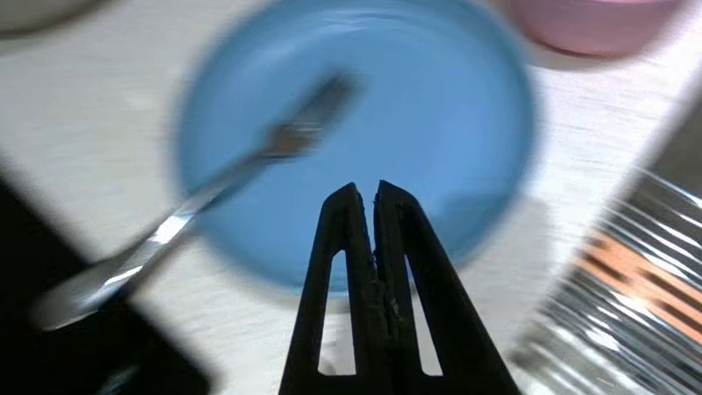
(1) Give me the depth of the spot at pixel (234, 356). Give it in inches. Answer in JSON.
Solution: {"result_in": 11.0}
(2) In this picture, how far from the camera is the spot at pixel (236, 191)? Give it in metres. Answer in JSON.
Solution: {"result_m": 0.310}
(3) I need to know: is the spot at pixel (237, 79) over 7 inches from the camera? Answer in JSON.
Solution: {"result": true}
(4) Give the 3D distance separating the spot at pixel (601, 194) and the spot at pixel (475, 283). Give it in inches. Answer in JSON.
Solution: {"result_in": 3.1}
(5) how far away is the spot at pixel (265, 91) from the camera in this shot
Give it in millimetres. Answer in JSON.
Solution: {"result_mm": 335}
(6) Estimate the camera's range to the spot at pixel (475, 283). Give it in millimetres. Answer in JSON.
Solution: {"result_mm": 282}
